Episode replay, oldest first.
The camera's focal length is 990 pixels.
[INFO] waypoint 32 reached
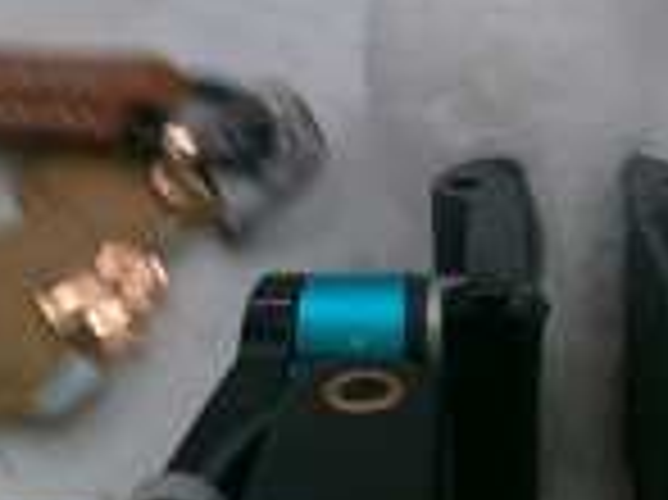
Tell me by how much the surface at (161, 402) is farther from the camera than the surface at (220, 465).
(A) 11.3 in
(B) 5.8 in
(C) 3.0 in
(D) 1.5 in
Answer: C
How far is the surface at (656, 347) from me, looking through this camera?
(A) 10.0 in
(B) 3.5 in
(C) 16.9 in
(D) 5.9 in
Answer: B
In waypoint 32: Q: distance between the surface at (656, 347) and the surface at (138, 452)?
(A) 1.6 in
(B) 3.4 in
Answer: B
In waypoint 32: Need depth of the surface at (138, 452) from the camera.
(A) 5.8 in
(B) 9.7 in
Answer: A
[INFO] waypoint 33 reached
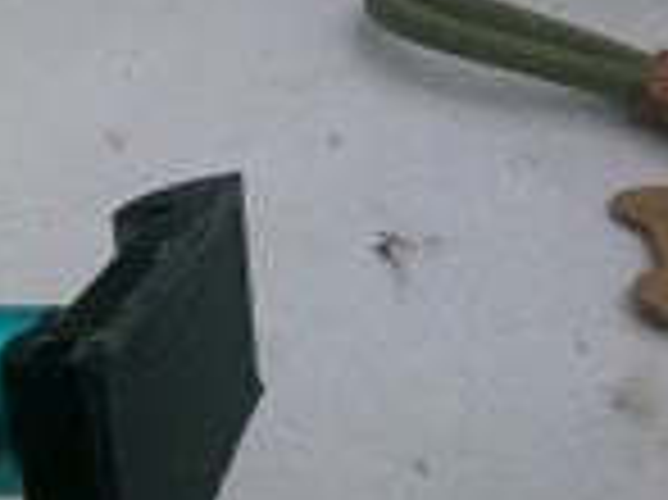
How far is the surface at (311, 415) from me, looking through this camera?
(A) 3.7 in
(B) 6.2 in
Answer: B
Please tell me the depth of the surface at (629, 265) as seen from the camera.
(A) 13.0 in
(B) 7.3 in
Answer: B
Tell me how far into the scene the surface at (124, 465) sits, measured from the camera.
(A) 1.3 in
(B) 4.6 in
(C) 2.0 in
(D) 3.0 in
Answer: D
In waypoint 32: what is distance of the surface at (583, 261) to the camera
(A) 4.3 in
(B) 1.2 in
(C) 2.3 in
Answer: A
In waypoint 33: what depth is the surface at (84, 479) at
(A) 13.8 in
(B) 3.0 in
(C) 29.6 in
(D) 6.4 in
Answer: B
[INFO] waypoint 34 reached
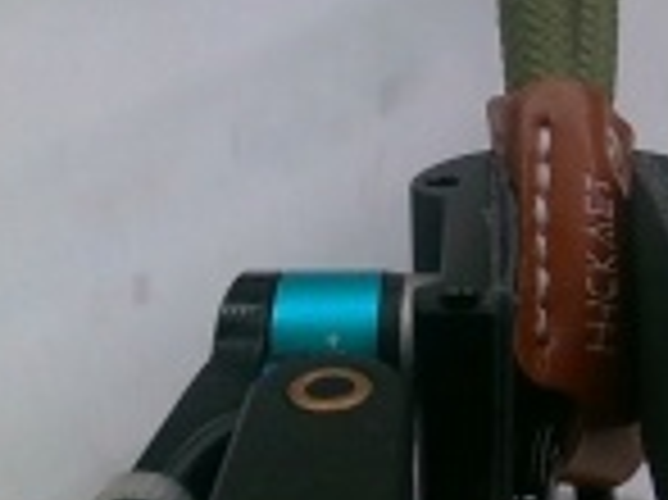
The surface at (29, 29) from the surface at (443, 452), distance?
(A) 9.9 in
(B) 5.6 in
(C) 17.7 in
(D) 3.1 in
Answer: B
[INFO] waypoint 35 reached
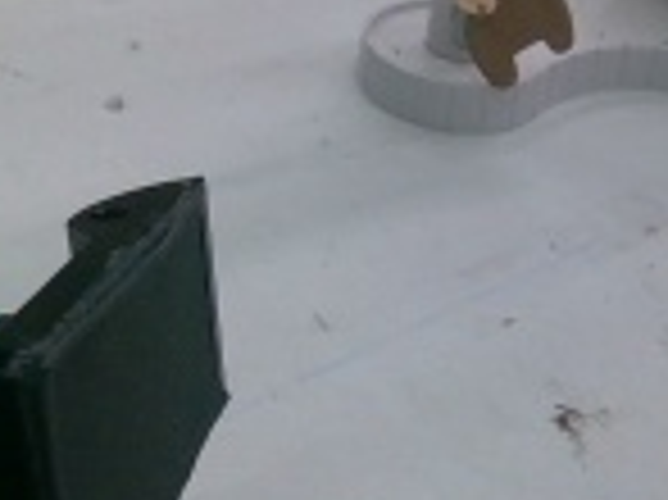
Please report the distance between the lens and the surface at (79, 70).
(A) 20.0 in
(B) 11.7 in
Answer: B
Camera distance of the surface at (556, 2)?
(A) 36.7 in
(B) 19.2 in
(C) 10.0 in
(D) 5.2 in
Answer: C
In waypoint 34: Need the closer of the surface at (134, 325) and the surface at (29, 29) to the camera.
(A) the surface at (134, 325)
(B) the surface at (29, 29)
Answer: A
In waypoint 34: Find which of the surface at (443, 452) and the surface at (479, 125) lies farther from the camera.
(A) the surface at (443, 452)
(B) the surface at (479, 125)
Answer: B
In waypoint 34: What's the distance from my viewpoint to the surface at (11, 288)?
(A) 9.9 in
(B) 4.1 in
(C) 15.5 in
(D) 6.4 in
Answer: D
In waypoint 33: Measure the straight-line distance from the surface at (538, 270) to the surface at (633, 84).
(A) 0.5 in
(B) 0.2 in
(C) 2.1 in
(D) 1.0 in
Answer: C
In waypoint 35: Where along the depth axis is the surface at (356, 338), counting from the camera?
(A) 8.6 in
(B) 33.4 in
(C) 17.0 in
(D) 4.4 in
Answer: A
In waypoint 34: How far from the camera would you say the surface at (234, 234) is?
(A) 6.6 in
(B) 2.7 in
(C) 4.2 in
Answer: A
